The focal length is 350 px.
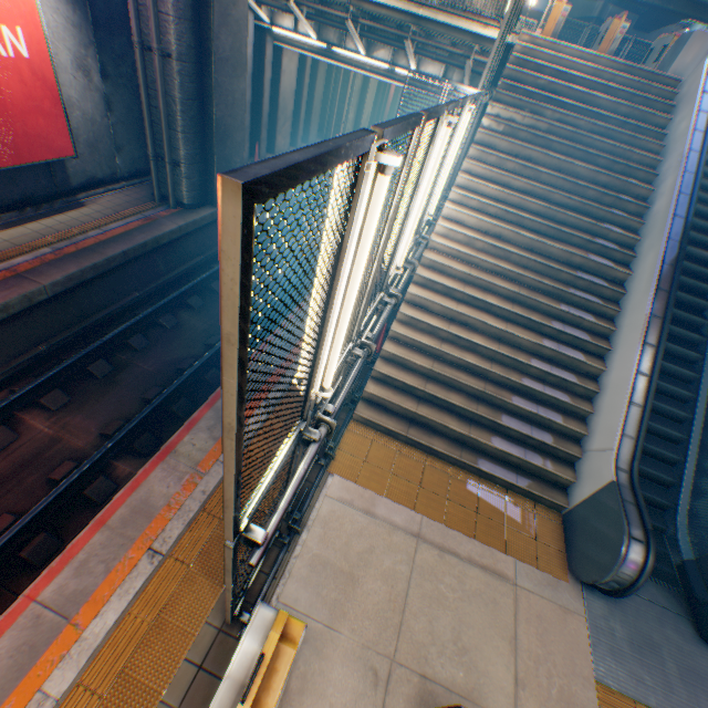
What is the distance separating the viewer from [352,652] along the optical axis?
4.12 meters

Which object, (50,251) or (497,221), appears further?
(50,251)

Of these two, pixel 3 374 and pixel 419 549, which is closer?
pixel 419 549

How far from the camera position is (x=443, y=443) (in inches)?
251

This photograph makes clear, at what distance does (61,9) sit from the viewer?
8.01m

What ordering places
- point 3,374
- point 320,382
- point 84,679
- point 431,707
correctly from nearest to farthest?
point 320,382
point 84,679
point 431,707
point 3,374

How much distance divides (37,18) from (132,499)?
31.8ft

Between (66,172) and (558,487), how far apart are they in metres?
13.8

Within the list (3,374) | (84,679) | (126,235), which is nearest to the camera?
(84,679)

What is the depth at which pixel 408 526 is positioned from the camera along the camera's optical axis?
5.38m

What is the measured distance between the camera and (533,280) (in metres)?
7.17

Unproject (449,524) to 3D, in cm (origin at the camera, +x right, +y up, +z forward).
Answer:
(150, -267, 553)

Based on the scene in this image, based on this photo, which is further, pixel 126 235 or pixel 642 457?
pixel 126 235

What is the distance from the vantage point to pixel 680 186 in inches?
273

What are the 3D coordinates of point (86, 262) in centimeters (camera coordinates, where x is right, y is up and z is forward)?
(-614, 210, 814)

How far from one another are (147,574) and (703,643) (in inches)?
304

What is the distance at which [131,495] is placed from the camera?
482 centimetres

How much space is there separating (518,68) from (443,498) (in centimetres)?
1026

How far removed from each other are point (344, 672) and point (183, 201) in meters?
12.1

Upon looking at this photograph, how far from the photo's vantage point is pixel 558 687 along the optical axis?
4.34 meters

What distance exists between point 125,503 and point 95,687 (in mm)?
1857

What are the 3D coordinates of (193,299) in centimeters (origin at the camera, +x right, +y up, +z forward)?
(-443, 151, 973)

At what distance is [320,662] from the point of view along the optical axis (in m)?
3.99
